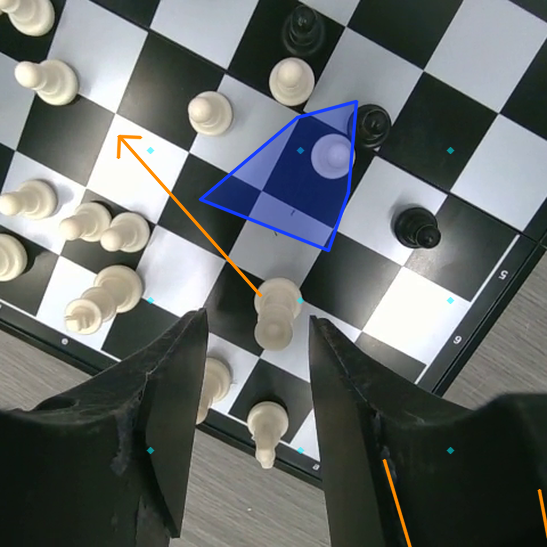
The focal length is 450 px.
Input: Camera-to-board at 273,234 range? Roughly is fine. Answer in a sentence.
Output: The board at 273,234 sits 7 inches from the camera.
